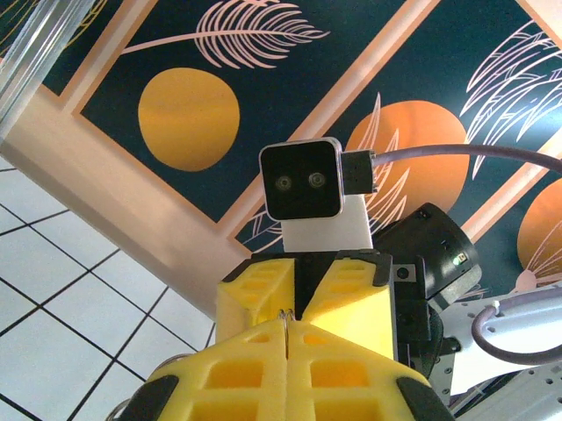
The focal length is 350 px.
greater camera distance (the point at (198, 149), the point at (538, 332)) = point at (198, 149)
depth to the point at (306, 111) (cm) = 60.2
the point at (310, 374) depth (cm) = 6.6
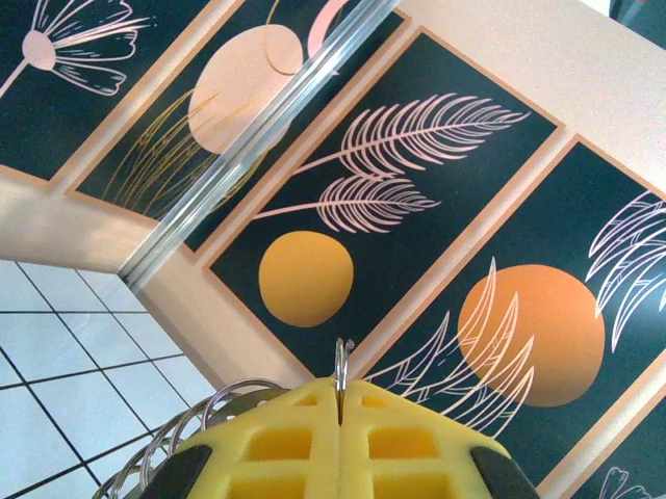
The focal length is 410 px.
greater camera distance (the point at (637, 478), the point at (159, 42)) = point at (637, 478)
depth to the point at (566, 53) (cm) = 72.3
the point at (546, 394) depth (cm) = 65.7
